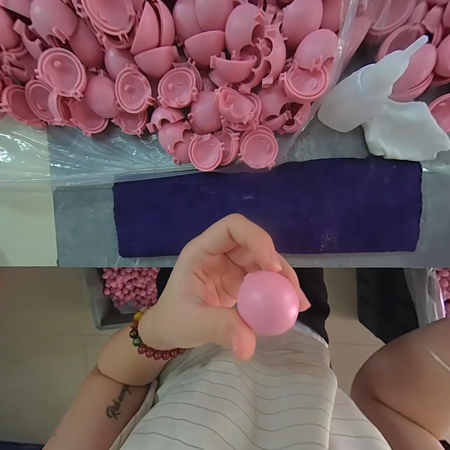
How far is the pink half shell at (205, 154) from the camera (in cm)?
16.8
